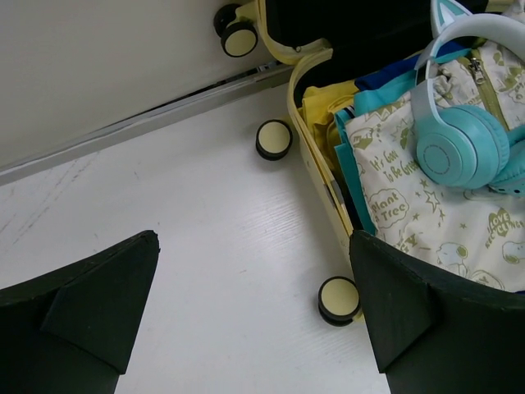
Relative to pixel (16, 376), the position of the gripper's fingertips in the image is higher.
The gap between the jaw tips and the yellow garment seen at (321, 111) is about 32 centimetres.
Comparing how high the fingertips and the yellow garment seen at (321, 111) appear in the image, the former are lower.
